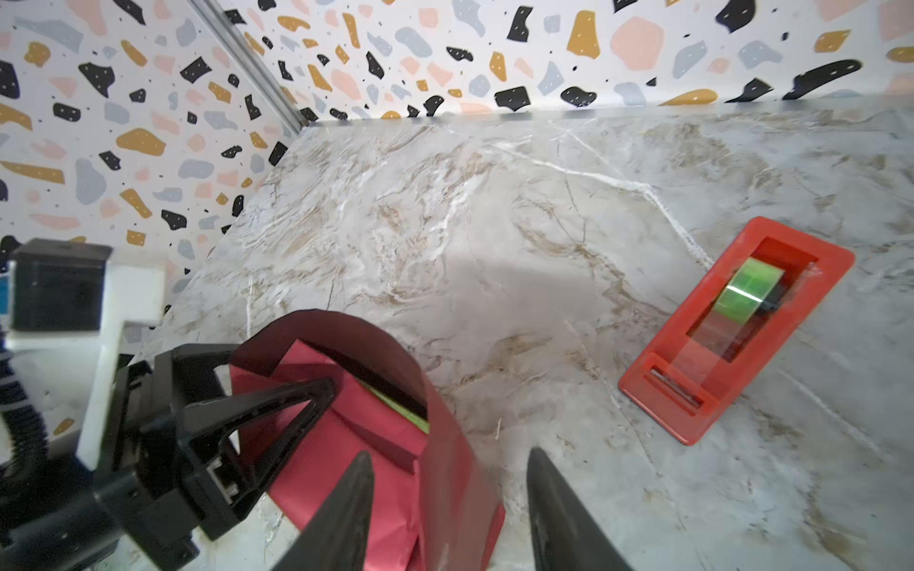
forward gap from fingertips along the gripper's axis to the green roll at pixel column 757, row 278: 4.8 inches
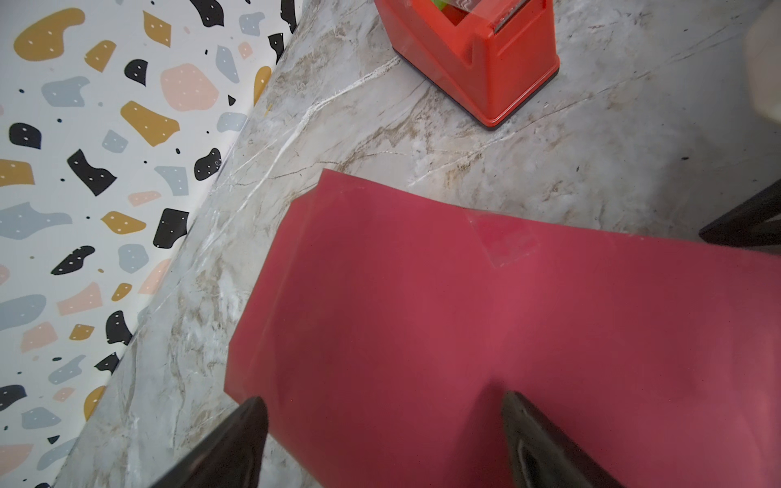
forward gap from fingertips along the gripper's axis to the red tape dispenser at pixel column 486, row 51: 5.2 inches
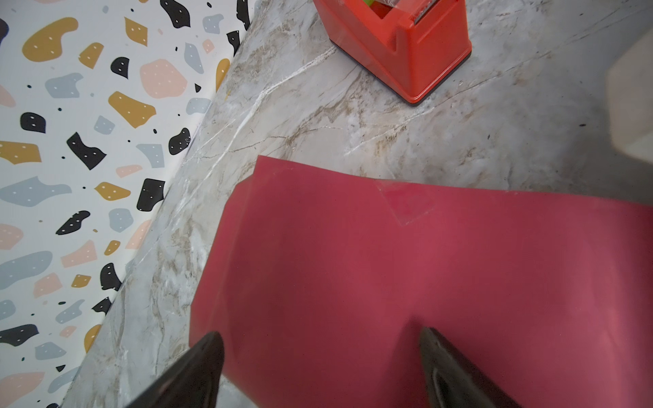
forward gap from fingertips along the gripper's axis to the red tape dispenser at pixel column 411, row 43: 5.2 inches
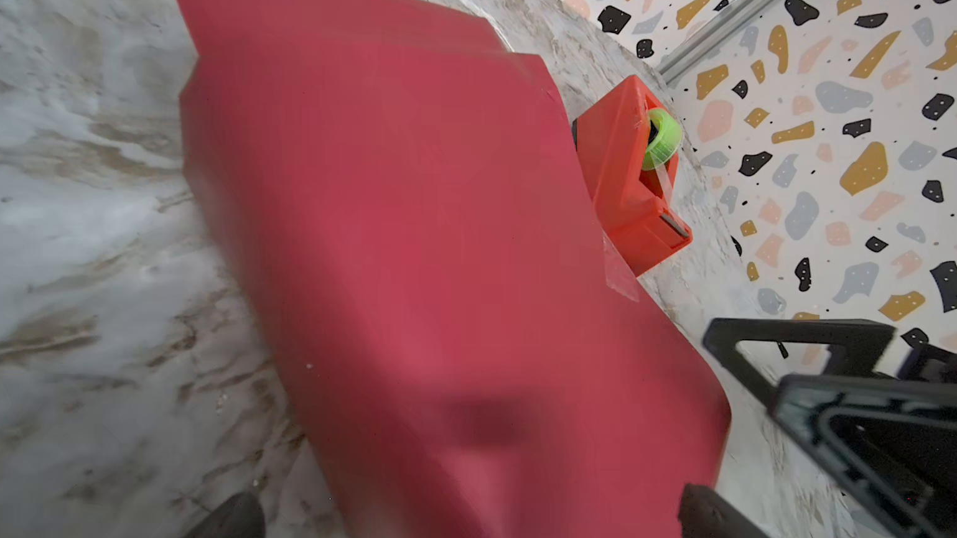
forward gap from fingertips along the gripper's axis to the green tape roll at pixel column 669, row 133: 10.5 inches
